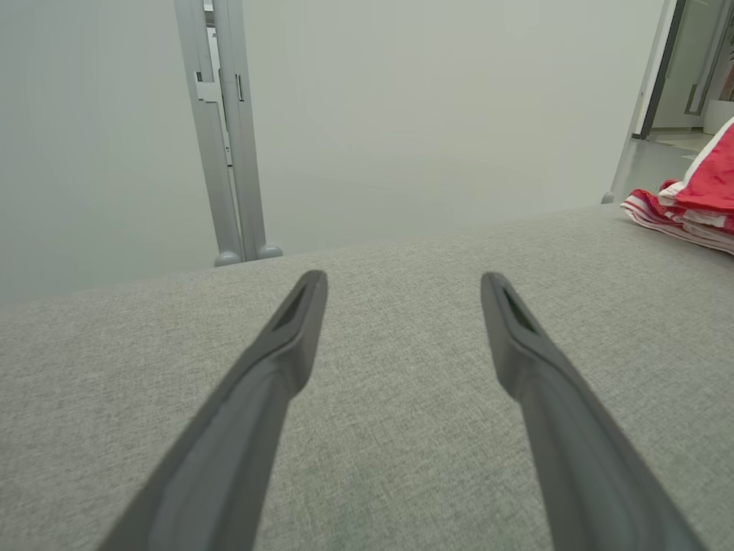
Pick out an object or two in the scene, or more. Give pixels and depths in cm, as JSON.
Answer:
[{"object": "metal post", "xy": [213, 130], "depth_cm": 53.7}]

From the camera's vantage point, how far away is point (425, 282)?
10.78 inches

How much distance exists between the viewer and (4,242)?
0.490 m

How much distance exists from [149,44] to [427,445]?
0.559 metres

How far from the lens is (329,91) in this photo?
1.888 feet

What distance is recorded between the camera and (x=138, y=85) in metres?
0.478

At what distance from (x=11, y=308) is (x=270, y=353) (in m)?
0.280

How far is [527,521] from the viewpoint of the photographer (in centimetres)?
12.8

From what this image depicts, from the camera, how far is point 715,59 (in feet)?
10.682

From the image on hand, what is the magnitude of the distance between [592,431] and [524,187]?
0.883 m

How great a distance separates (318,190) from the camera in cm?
64.3

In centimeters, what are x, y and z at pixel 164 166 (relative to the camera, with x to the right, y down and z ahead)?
(-28.3, -15.4, 53.1)

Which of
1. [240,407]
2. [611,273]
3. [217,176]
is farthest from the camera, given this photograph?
[217,176]

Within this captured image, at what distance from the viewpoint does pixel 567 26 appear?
697 millimetres

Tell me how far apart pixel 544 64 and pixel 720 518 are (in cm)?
81.9

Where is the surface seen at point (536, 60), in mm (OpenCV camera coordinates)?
(340, -434, 705)

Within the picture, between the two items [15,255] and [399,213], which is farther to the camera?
[399,213]

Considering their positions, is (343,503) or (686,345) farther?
(686,345)
